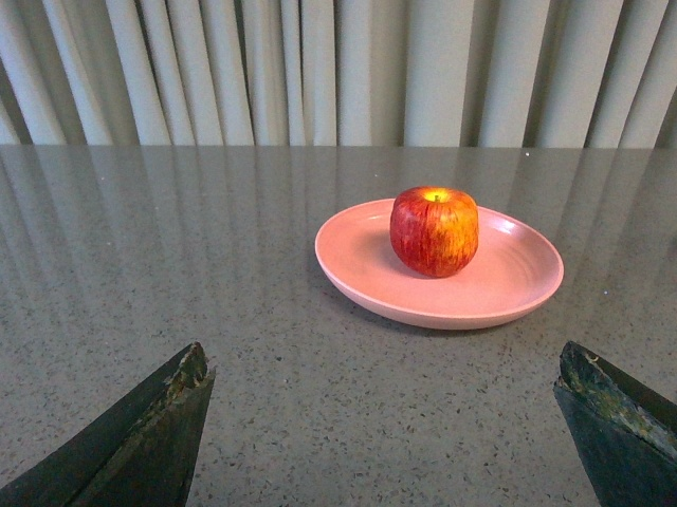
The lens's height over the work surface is 0.186 m.
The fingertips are 0.118 m off the work surface.
